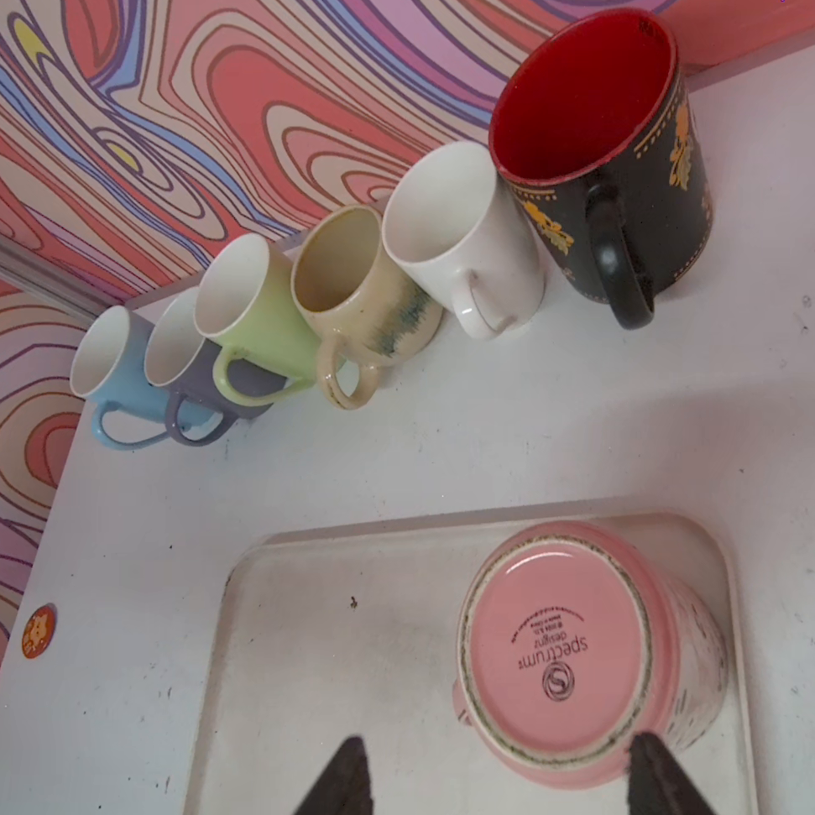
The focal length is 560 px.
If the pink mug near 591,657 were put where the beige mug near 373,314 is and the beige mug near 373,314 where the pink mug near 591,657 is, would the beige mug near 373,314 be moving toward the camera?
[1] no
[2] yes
2

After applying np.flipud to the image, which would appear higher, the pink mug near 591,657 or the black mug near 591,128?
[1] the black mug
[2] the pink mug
2

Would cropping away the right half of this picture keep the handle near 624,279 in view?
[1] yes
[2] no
2

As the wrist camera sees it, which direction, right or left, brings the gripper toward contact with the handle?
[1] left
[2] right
2

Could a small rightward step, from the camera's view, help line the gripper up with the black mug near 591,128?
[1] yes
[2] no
1

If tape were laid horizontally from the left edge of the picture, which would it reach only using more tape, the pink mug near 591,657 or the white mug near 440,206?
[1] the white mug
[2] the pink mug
2

